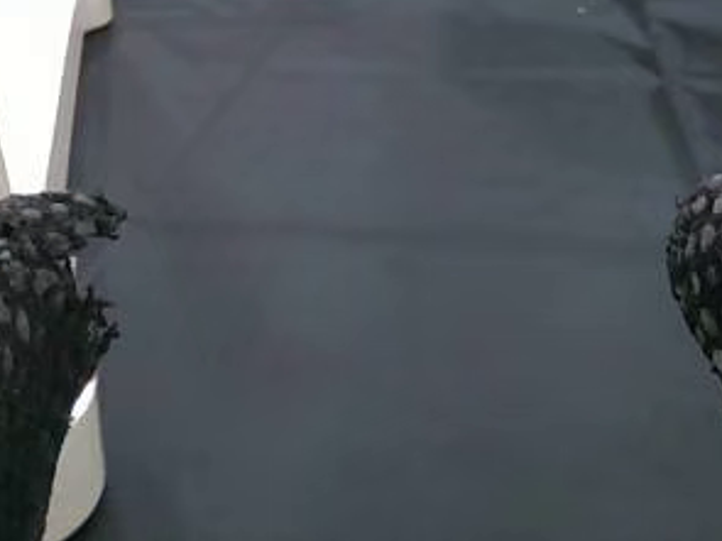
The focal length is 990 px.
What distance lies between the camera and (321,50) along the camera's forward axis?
1.914ft

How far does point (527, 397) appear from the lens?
11.76 inches

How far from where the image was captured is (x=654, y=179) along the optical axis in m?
0.42

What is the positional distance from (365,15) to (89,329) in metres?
0.57

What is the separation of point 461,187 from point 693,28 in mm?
260

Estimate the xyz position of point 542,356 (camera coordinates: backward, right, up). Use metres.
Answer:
(-0.317, 0.056, -0.026)

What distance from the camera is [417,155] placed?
1.482 feet

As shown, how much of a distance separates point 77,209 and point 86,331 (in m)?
0.01

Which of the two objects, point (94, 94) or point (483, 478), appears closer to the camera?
point (483, 478)

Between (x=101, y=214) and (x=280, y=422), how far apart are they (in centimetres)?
19.1

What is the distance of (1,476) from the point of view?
0.07m

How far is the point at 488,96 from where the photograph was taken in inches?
20.18

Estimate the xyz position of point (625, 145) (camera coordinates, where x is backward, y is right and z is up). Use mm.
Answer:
(-458, 121, 58)

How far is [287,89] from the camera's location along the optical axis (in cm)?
53.1

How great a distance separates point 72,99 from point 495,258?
252mm

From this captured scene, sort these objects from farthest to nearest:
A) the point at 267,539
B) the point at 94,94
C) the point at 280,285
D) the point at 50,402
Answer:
the point at 94,94, the point at 280,285, the point at 267,539, the point at 50,402

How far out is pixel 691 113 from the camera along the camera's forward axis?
48.7 centimetres

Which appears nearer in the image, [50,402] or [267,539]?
[50,402]

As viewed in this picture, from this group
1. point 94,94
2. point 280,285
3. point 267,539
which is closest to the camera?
point 267,539

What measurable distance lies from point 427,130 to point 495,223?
98mm

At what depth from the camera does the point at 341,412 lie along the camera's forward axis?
0.956ft

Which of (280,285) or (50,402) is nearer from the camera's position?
(50,402)

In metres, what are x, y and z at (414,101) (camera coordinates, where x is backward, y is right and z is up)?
(-0.509, 0.028, 0.088)
